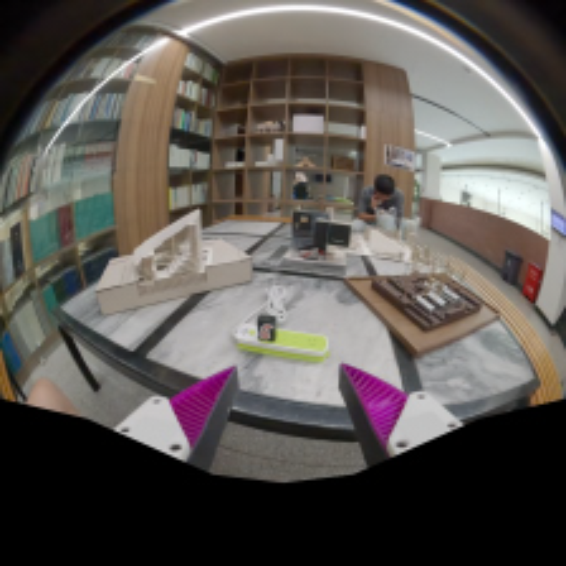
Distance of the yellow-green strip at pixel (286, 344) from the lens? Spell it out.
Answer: forty-four centimetres
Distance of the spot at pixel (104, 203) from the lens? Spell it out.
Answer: one hundred forty-eight centimetres
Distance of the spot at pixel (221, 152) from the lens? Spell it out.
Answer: three hundred centimetres
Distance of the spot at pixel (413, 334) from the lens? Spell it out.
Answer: fifty centimetres
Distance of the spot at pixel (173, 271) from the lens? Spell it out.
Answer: sixty-two centimetres
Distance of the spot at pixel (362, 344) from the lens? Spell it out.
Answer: forty-eight centimetres
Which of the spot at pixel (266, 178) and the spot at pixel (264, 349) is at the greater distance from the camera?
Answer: the spot at pixel (266, 178)
